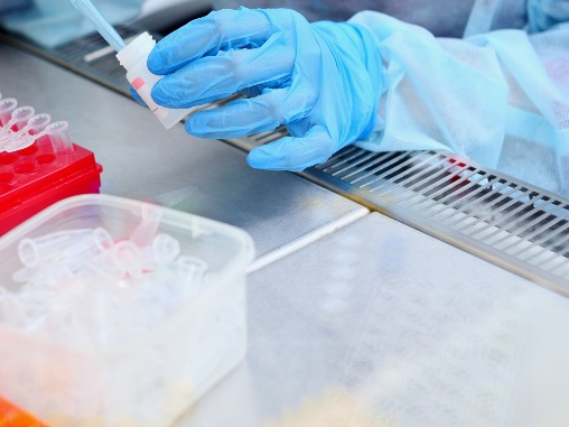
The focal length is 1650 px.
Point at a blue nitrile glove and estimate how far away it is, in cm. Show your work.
Pixel: (279, 80)
Opposite edges: (147, 62), (380, 98)
Apparent size = √((380 − 147)² + (98 − 62)²) = 236 px
Physical size ≈ 14.0 cm
Distance = focal length × physical size ÷ apparent size = 1650 × 14.0 ÷ 236 = 97.9 cm
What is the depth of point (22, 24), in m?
1.263
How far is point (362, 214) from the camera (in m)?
0.950
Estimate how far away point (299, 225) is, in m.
0.945
